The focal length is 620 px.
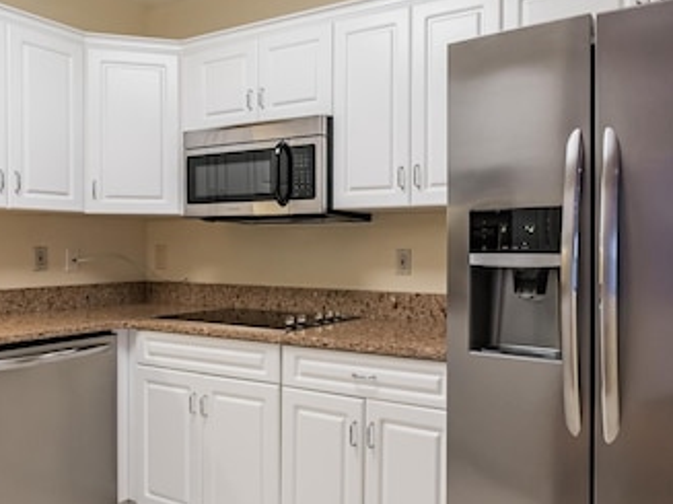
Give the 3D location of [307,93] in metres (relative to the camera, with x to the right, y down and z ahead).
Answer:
(-0.12, -0.67, 2.66)

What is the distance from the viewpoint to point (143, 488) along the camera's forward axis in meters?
2.76

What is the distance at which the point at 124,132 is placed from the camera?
3.05 m

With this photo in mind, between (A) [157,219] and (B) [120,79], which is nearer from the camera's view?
(B) [120,79]

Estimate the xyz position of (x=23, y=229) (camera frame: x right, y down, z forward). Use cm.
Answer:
(-155, -11, 319)

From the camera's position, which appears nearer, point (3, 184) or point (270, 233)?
point (3, 184)

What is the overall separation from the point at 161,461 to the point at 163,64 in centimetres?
185

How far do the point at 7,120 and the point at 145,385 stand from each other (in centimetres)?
127

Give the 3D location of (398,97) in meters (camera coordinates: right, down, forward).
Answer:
(0.25, -0.60, 2.42)

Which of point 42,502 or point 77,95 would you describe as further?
point 77,95

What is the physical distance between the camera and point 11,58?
272cm

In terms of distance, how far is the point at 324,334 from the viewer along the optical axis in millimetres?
2337

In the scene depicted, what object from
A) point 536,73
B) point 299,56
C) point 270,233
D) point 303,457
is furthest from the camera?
point 270,233

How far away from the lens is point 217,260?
3445 millimetres

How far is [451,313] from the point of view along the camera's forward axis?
1.75m

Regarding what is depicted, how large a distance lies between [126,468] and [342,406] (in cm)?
119

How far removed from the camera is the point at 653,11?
1.44 meters

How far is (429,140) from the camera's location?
2.35 meters

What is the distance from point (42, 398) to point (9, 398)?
0.42 feet

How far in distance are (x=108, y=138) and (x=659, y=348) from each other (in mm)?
2562

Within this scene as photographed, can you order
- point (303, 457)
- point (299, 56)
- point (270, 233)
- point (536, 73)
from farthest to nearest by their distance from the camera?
point (270, 233) > point (299, 56) > point (303, 457) > point (536, 73)

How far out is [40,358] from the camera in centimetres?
243

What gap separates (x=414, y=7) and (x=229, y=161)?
3.49ft
